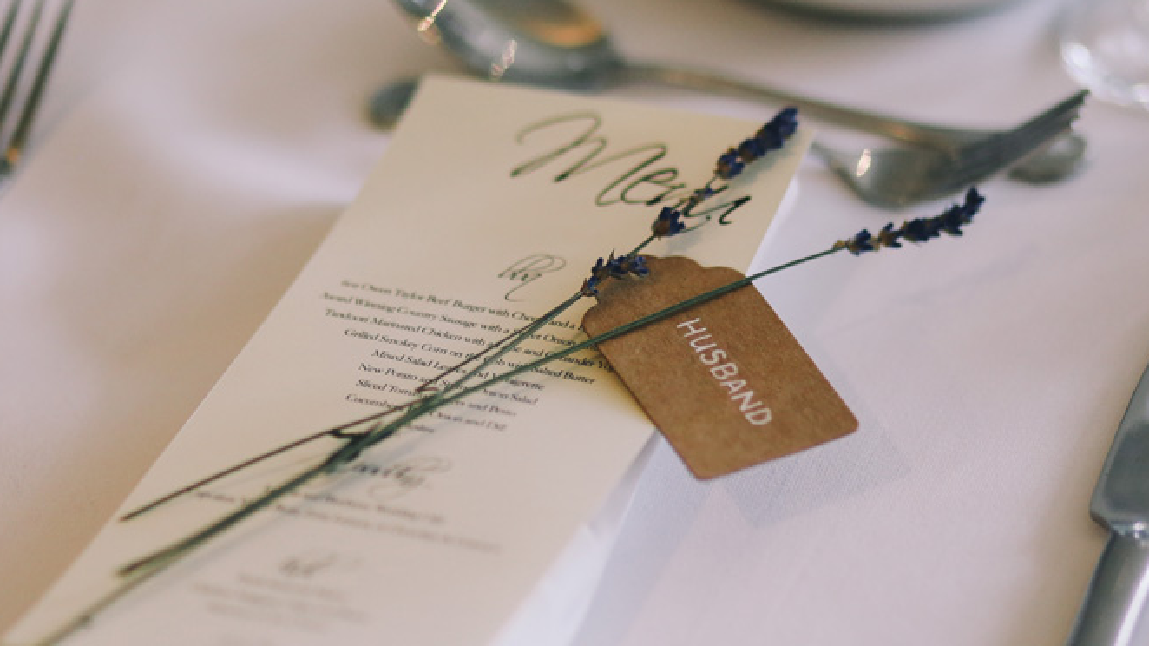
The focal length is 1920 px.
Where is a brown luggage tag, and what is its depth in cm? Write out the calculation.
Position in the image: (714, 369)
Endpoints: (599, 285), (825, 441)
Span in pixels = √((825 − 599)² + (441 − 285)²) = 275 px
Actual span ≈ 6.2 cm
Depth = focal length × actual span ÷ span in pixels = 1920 × 6.2 ÷ 275 = 43.3 cm
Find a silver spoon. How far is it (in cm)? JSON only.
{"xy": [589, 54], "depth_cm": 57.4}
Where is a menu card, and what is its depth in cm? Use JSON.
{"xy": [360, 356], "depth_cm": 45.1}
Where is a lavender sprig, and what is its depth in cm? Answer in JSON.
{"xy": [464, 389], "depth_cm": 43.8}
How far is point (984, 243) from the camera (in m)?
0.50
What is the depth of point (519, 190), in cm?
49.3
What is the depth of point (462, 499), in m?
0.41
